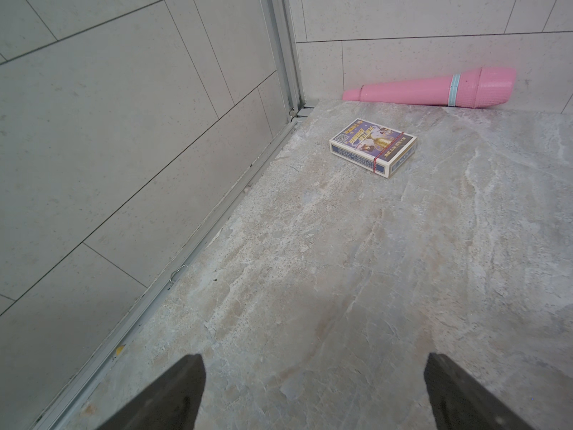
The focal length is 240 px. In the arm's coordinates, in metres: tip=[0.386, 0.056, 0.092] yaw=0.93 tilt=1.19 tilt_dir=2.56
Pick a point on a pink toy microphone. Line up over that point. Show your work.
Pink toy microphone: pixel (439, 89)
Going straight down, the gripper lands at: (333, 395)
Gap right in the image ~ 0.162 m
Gap up in the image ~ 0.319 m
Image right, in the arm's axes = (cos(yaw), sin(yaw)) = (cos(0.93), sin(0.93)) = (0.598, 0.802)
Image up, in the arm's axes = (-sin(yaw), cos(yaw)) = (-0.802, 0.598)
Move = gap right * image right + gap up * image up = 0.162 * (0.598, 0.802) + 0.319 * (-0.802, 0.598) = (-0.159, 0.321) m
Target = tip + move = (0.386, 0.056) + (-0.159, 0.321) = (0.227, 0.377) m
Distance to move = sqrt((-0.159)**2 + 0.321**2) = 0.358 m
Lined up to begin with (within 0.02 m)? 0.358 >= 0.02, so no
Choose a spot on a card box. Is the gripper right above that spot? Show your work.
Card box: pixel (372, 147)
Going straight down, the gripper lands at: (333, 395)
Gap right in the image ~ 0.058 m
Gap up in the image ~ 0.222 m
Image right, in the arm's axes = (cos(yaw), sin(yaw)) = (cos(0.93), sin(0.93)) = (0.598, 0.802)
Image up, in the arm's axes = (-sin(yaw), cos(yaw)) = (-0.802, 0.598)
Move = gap right * image right + gap up * image up = 0.058 * (0.598, 0.802) + 0.222 * (-0.802, 0.598) = (-0.143, 0.179) m
Target = tip + move = (0.386, 0.056) + (-0.143, 0.179) = (0.243, 0.235) m
Distance to move = sqrt((-0.143)**2 + 0.179**2) = 0.229 m
Lined up (within 0.02 m)? 0.229 >= 0.02, so no
